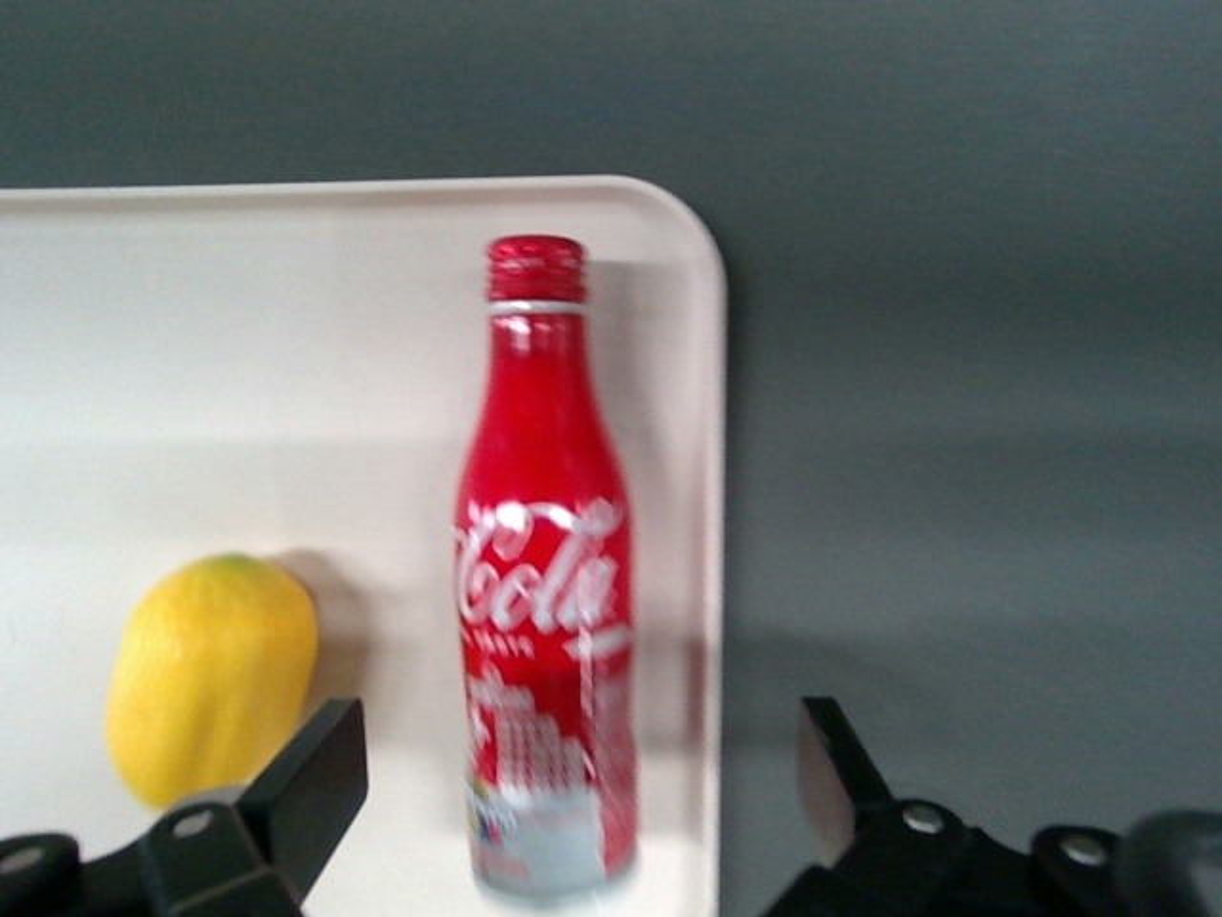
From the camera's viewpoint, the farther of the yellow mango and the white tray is the white tray.
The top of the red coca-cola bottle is 0.050m above the table.
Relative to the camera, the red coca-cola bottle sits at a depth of 0.196m.
